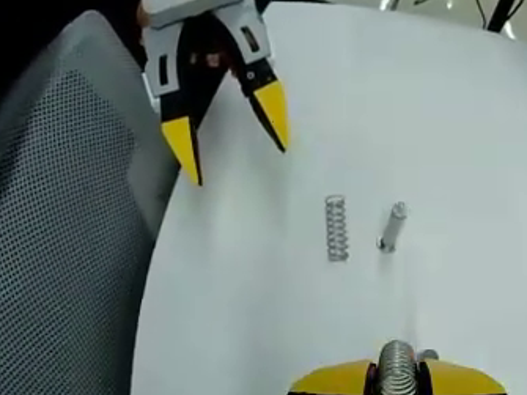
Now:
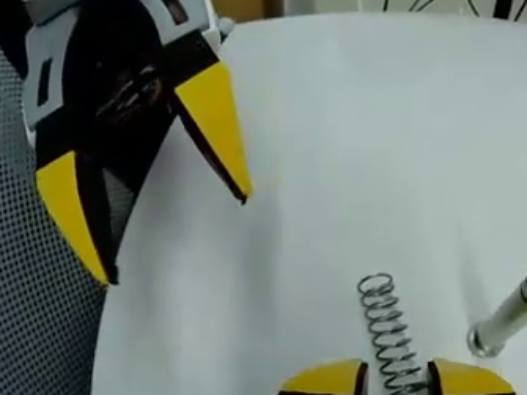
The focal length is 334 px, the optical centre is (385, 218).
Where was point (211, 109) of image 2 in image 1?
[275, 104]
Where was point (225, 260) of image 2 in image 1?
[260, 178]
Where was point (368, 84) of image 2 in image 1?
[364, 77]
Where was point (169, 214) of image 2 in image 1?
[224, 147]
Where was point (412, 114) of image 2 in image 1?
[388, 105]
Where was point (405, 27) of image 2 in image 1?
[404, 29]
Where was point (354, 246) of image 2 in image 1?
[334, 181]
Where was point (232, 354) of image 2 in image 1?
[258, 229]
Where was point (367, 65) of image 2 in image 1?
[366, 61]
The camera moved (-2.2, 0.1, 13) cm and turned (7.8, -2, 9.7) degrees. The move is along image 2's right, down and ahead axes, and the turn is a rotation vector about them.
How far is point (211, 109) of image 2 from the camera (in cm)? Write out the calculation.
In image 1: (275, 104)
Lens distortion: too large to triangulate
Depth by eye ~ 9.7 cm
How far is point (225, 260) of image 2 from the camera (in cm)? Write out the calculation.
In image 1: (260, 178)
Lens distortion: too large to triangulate
Depth by eye ~ 15.5 cm
